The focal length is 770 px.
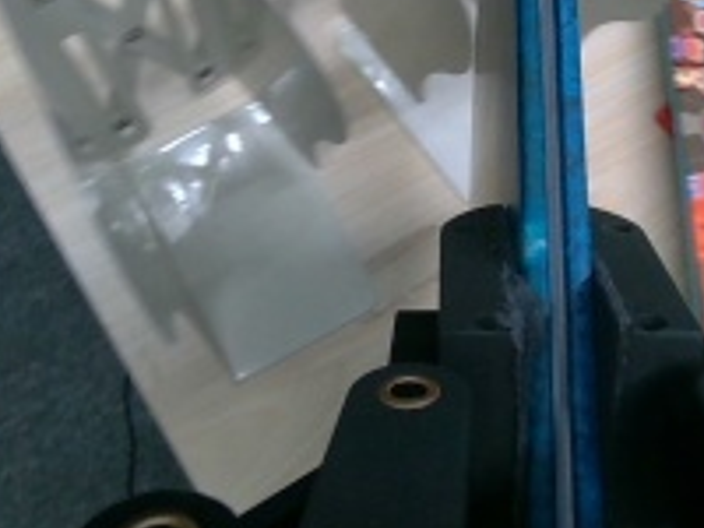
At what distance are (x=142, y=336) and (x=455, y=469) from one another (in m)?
0.365

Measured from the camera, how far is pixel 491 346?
0.078 metres

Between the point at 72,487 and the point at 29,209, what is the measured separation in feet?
1.196

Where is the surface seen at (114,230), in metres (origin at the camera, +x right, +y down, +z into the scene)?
(-0.119, -0.018, 0.415)

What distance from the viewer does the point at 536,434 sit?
80mm

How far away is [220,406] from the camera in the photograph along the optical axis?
1.315ft

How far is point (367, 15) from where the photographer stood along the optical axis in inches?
16.22

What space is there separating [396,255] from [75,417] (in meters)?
0.716

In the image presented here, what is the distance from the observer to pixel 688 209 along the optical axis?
0.392m

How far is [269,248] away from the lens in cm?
42.3

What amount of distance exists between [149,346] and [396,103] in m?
0.188

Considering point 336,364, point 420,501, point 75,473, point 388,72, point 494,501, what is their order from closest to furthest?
point 420,501, point 494,501, point 336,364, point 388,72, point 75,473

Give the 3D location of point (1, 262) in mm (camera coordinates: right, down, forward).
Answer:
(-444, -5, 1064)

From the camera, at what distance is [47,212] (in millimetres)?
424

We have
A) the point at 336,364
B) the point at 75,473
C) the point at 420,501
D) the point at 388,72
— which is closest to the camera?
the point at 420,501

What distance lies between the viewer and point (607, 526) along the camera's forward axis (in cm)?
8.0

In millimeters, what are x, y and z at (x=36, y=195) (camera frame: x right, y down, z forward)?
(-162, -37, 427)

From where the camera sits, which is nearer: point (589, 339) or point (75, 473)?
point (589, 339)

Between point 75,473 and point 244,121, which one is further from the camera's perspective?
point 75,473

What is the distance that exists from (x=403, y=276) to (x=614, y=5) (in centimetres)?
17.8

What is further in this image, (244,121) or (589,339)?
(244,121)

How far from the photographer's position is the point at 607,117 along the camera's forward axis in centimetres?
44.3

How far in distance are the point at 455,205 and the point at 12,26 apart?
0.769 ft
